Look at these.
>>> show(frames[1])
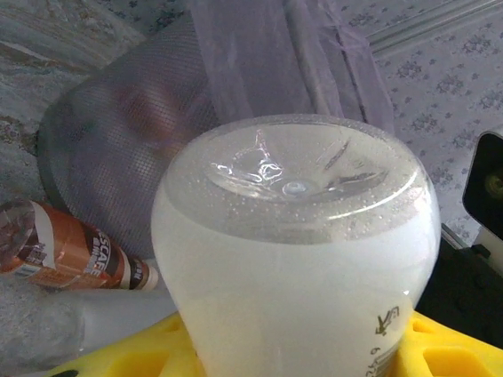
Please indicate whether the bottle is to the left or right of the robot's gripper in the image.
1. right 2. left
2.

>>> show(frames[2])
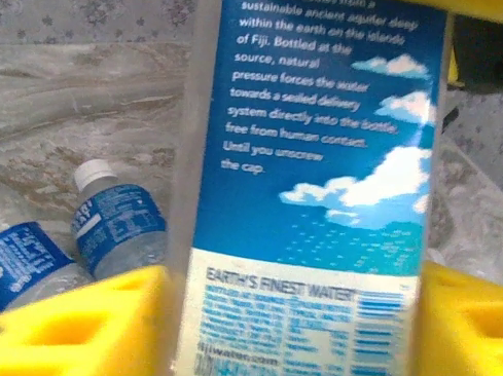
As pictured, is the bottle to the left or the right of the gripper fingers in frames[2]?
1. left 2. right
1.

